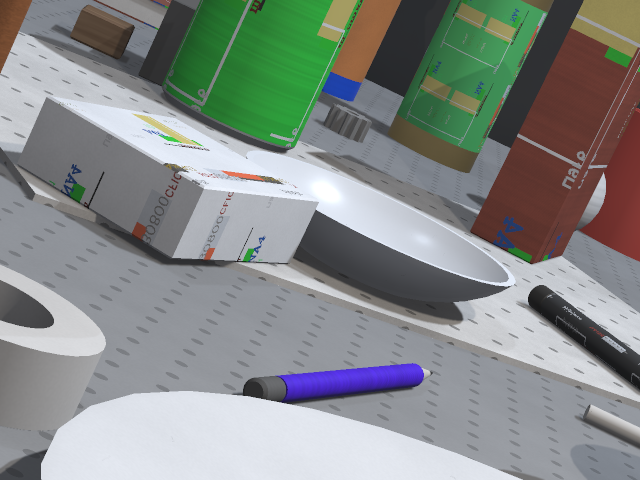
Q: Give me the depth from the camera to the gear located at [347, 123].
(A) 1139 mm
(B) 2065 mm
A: A
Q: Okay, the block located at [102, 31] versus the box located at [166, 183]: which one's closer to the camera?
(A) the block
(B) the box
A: B
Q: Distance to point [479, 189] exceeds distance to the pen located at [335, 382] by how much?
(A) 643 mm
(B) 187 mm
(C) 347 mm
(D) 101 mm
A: A
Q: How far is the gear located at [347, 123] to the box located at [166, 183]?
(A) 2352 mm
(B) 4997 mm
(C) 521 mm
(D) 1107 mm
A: C
